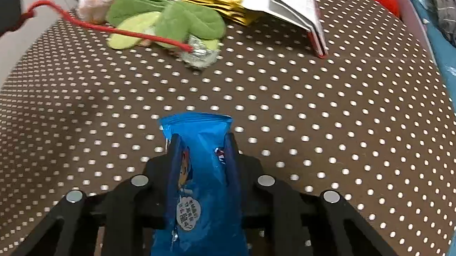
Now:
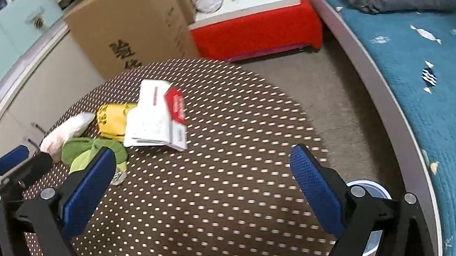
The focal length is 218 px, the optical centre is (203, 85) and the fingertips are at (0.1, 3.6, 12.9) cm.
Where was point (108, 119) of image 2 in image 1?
out of view
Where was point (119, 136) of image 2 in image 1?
[219, 4]
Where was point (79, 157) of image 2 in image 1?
[137, 18]
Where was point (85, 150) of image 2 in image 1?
[150, 11]
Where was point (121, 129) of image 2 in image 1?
out of view
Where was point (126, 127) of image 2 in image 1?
out of view
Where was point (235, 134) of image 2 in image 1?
[384, 64]
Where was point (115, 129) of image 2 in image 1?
out of view
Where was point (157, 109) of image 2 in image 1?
out of view
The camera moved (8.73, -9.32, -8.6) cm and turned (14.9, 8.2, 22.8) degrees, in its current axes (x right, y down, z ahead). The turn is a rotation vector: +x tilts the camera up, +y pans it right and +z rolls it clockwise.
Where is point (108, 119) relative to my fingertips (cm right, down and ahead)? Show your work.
Match in image 1: out of view, so can't triangulate
Depth by eye ~ 30.1 cm
Right of the camera ~ -14.1 cm
Down from the camera ~ 5.0 cm
Offset = (right, down, depth) - fingertips = (-14.1, 5.0, 30.1) - (0.1, 3.6, 12.9) = (-14.2, 1.4, 17.2) cm
If I closed now, would that point be between the fingertips? no
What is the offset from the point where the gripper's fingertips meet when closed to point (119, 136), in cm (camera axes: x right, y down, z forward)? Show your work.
Match in image 1: (219, 4)
Lens distortion: too large to triangulate
Depth by eye ~ 29.2 cm
Right of the camera ~ -12.1 cm
Down from the camera ~ 7.3 cm
Offset = (right, down, depth) - fingertips = (-12.1, 7.3, 29.2) - (0.1, 3.6, 12.9) = (-12.2, 3.7, 16.3) cm
If I closed now, would that point be between the fingertips? no
